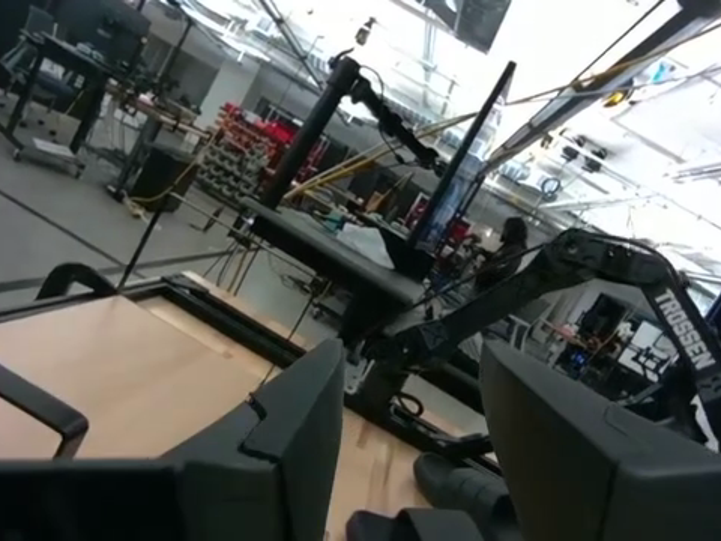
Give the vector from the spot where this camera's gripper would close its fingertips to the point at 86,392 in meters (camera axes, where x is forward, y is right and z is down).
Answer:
(0.275, -0.229, 0.077)

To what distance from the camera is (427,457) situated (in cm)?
65.5

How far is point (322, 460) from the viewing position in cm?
7.9

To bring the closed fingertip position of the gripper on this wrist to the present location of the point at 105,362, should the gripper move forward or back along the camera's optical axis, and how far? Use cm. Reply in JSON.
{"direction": "forward", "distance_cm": 32.9}

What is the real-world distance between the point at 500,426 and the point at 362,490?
506 mm

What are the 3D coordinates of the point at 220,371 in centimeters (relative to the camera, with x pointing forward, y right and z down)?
(54.1, -15.6, 11.3)

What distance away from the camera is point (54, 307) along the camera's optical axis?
19.29 inches

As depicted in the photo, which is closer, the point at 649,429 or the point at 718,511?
the point at 718,511

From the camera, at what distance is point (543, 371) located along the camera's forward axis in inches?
3.36

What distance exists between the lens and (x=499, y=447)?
0.092 meters

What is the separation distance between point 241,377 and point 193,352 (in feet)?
0.199

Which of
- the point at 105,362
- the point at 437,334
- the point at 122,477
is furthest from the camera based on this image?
the point at 437,334

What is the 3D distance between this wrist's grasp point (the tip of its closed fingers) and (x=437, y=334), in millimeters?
589

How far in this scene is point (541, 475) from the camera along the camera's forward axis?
0.075 meters

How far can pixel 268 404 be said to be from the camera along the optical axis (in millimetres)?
73

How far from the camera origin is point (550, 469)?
0.236 ft

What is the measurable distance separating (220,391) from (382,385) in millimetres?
303

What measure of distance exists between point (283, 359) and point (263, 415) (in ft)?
2.005

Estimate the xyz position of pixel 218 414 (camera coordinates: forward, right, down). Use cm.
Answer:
(46.2, -13.5, 13.6)

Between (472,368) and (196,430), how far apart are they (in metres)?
0.490

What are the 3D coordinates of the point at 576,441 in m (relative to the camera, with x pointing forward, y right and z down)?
(0.064, 0.029, 0.023)

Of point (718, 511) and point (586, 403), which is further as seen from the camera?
point (586, 403)

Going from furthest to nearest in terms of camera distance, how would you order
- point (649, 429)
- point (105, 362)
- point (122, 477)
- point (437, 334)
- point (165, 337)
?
point (437, 334)
point (165, 337)
point (105, 362)
point (649, 429)
point (122, 477)

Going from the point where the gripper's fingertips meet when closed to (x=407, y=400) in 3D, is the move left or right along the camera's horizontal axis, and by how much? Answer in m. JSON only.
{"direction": "right", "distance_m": 0.066}

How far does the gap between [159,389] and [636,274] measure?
0.538 metres

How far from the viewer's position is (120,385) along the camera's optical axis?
0.419 metres

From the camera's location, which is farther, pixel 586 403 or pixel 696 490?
pixel 586 403
